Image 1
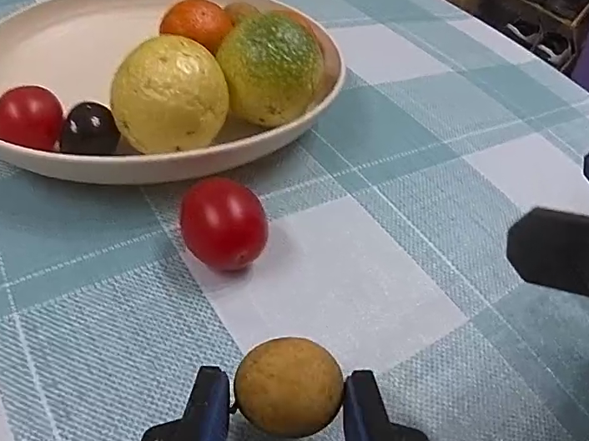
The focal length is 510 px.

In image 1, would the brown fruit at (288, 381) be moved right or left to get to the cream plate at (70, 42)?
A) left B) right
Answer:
A
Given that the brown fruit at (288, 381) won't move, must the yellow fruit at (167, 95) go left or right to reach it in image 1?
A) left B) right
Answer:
B
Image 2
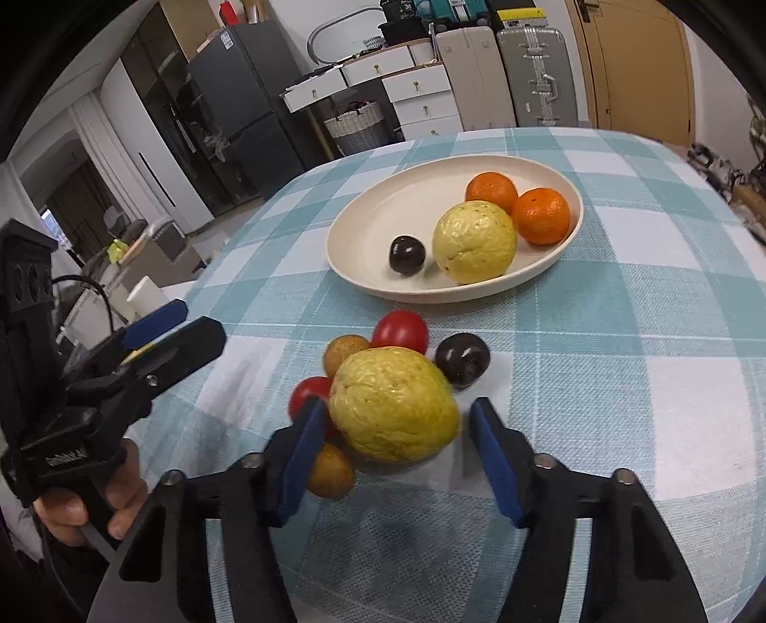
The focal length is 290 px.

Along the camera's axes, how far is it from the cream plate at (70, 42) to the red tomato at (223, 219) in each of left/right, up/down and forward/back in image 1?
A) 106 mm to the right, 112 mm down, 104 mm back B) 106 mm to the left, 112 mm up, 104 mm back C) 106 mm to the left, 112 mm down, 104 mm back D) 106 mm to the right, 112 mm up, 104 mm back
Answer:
A
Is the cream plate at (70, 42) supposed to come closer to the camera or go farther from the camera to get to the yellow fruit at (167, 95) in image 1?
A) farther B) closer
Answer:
B
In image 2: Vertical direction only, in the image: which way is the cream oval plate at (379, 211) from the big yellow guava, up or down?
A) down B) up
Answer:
B
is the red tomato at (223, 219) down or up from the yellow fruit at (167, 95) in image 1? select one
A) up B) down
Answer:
B
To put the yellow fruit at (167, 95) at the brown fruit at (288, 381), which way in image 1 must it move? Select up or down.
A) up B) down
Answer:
B
